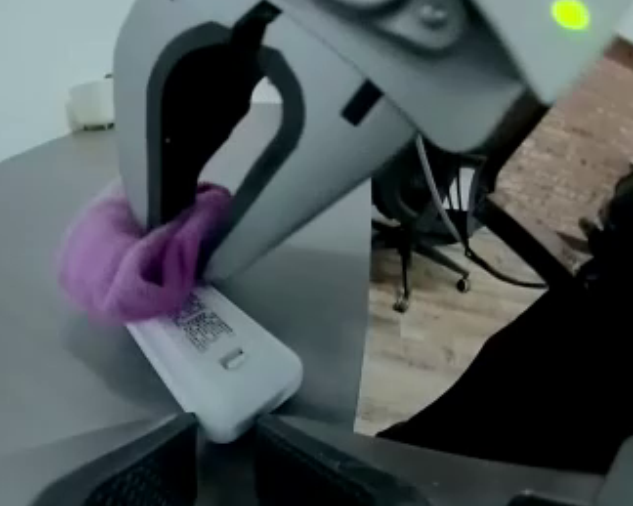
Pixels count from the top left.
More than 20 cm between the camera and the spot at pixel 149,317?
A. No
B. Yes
A

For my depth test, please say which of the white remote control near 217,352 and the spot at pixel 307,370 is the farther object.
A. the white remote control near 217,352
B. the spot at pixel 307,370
B

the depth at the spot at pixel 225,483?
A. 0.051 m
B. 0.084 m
B

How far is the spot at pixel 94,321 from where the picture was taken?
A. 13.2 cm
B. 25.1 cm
A

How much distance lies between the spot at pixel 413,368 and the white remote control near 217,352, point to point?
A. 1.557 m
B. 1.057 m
B

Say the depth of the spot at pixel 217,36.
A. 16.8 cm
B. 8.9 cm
B

